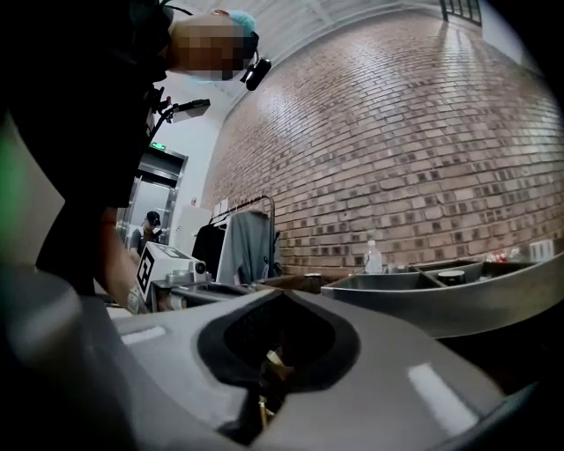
1. How far does the camera sit from the surface at (x=164, y=171)? No need to be exact.
It's roughly 2.2 m from the lens.
2. How far is the surface at (x=257, y=157) away from the surface at (x=274, y=139)? No need to be exact.
Best guess: 0.3 m.
3. Find the distance between the surface at (x=220, y=147) and the camera. No need to be exact.
Roughly 2.5 m.
4. If I'm looking through this camera, how far away is the surface at (x=257, y=157)? No need to be exact.
The camera is 1.4 m from the surface at (x=257, y=157).
5. Which is nearer in depth, the surface at (x=300, y=255) or the surface at (x=274, y=139)?
The surface at (x=300, y=255) is nearer the lens.
6. I'm trying to tell which is farther from the camera, the surface at (x=211, y=145) or the surface at (x=276, y=240).
The surface at (x=211, y=145) is further.
